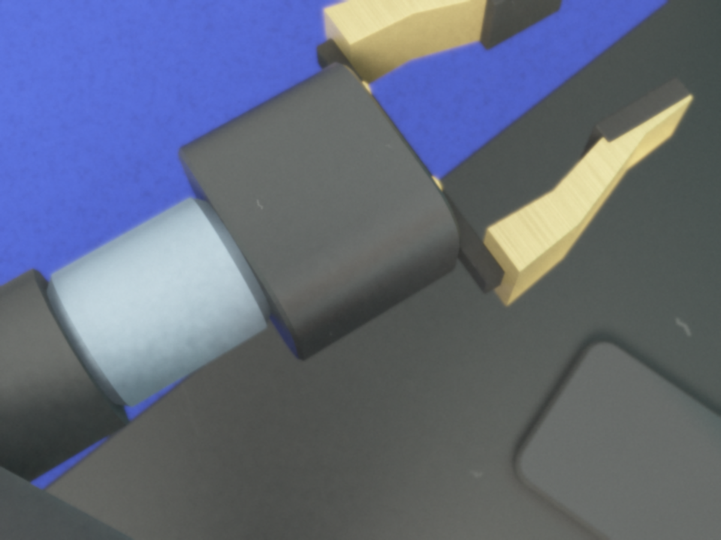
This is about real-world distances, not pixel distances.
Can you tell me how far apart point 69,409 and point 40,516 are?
49 millimetres

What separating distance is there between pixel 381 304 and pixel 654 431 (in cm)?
21.6

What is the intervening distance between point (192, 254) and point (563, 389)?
0.771ft

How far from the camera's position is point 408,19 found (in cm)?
27.4

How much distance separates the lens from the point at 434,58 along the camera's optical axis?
1.310 metres

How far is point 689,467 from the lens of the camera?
0.417m

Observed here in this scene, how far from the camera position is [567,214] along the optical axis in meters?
0.249

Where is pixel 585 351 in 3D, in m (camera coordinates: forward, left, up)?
(0.429, -0.101, -0.037)

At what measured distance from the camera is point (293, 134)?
0.248 meters

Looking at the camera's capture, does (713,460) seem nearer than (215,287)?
No

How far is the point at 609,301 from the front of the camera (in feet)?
1.456

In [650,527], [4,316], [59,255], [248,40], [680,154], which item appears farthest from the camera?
[248,40]

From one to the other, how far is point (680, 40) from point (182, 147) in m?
0.323

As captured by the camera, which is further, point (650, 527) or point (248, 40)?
point (248, 40)

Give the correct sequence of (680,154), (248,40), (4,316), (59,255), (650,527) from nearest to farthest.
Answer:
(4,316)
(650,527)
(680,154)
(59,255)
(248,40)

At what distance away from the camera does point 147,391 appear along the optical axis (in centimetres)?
24.4

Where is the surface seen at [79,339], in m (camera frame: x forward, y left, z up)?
(0.231, 0.068, -0.017)

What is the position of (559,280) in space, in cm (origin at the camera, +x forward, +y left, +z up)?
(44.5, -9.3, -0.5)

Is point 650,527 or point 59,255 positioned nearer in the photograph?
point 650,527

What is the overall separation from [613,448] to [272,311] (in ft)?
0.730

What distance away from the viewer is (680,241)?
1.489ft

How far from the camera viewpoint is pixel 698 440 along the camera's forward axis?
0.420 meters

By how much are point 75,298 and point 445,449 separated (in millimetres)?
228
